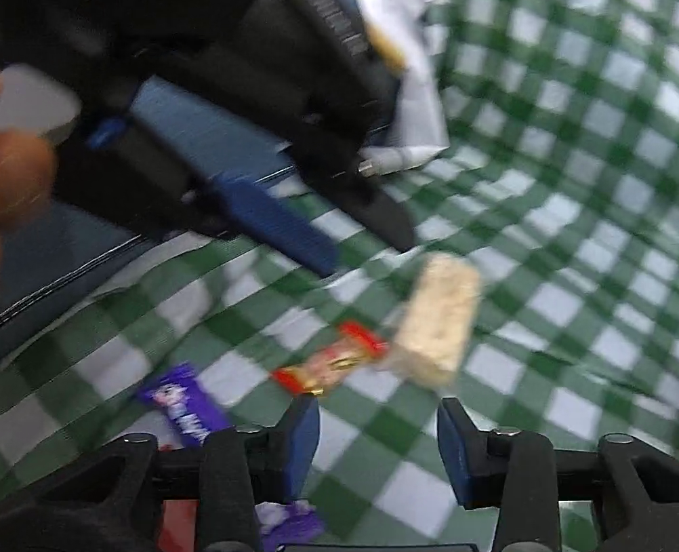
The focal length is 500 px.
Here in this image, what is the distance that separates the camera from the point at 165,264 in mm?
291

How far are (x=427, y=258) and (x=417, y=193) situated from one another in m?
0.091

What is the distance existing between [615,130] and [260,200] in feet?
1.400

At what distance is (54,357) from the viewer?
0.742 ft

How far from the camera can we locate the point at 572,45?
0.437 metres

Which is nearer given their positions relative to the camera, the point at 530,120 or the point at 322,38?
the point at 322,38

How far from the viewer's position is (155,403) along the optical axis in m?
0.236

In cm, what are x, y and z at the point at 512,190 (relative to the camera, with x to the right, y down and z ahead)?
(18.5, -9.2, 51.7)

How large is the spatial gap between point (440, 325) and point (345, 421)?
0.083m

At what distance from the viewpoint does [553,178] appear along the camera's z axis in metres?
0.514

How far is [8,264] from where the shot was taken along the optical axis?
217mm

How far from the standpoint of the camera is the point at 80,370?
0.741 ft

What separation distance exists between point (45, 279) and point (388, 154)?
0.288 meters

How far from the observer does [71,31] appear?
88 mm

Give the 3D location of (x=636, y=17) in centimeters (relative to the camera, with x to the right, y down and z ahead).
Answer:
(30.0, -27.2, 40.7)

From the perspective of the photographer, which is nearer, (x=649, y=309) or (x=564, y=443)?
(x=564, y=443)

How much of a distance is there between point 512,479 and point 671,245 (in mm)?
496

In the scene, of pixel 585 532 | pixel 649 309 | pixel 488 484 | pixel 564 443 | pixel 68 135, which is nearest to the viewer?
pixel 488 484

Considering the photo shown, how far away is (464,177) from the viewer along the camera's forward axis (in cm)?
50.7

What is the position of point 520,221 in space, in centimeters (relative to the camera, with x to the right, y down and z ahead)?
(17.0, -5.2, 45.6)

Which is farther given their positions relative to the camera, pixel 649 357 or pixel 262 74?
pixel 649 357

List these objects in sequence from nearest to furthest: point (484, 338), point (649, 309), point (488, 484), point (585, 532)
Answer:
point (488, 484)
point (585, 532)
point (484, 338)
point (649, 309)

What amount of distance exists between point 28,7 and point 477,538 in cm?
26.6
